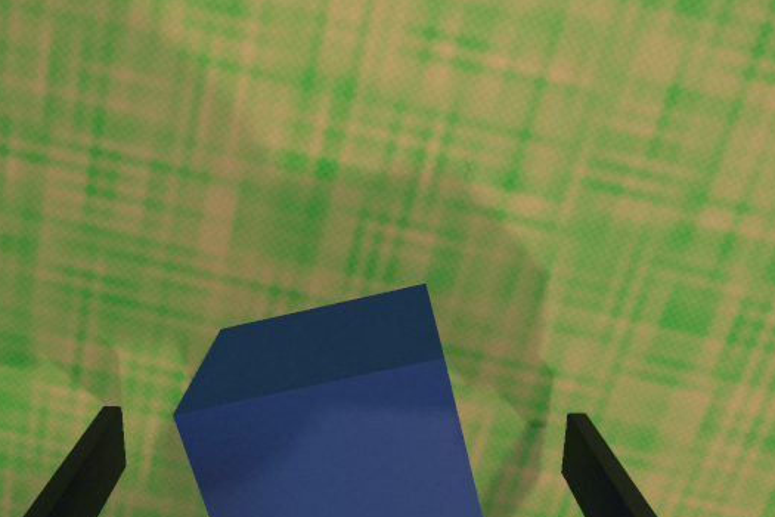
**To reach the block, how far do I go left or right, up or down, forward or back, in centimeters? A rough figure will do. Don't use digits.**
left by zero centimetres, then up by two centimetres, then back by two centimetres

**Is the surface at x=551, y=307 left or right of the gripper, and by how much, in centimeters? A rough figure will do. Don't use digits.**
right by four centimetres

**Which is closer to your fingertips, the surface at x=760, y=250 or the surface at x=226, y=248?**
the surface at x=226, y=248

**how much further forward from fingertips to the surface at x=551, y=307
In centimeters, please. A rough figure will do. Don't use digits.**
one centimetre

